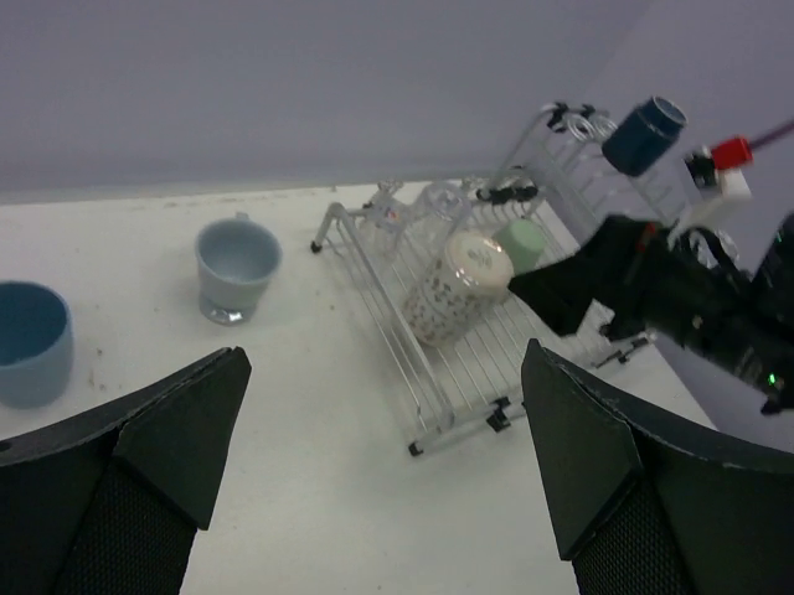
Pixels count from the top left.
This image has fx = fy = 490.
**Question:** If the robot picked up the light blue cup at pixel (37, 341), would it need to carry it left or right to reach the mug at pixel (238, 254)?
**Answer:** right

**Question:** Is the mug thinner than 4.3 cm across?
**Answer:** nope

